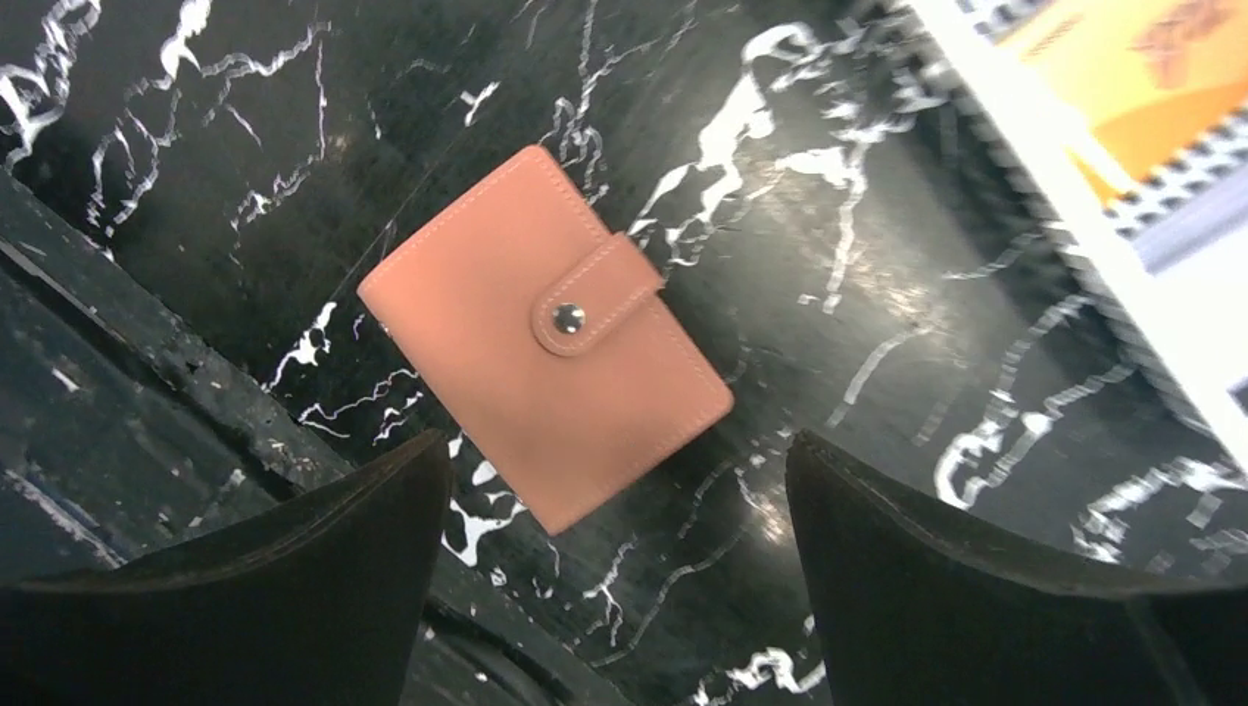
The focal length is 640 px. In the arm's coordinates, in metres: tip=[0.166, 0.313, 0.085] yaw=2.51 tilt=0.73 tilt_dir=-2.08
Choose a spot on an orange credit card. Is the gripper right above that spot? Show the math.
Orange credit card: pixel (1136, 59)
Going straight down, the gripper lands at: (637, 391)
Offset right in the image ≈ 0.136 m
Offset up in the image ≈ 0.095 m
Image right, in the arm's axes = (cos(yaw), sin(yaw)) = (cos(2.51), sin(2.51)) = (-0.807, 0.590)
Image up, in the arm's axes = (-sin(yaw), cos(yaw)) = (-0.590, -0.807)
Move = offset right × image right + offset up × image up = 0.136 × (-0.807, 0.590) + 0.095 × (-0.590, -0.807) = (-0.166, 0.004) m
Goal = tip + move = (0.166, 0.313) + (-0.166, 0.004) = (0.000, 0.317) m
Distance to move = √((-0.166)² + 0.004²) = 0.166 m
Lined up (within 0.02 m)? 0.166 ≥ 0.02, so no
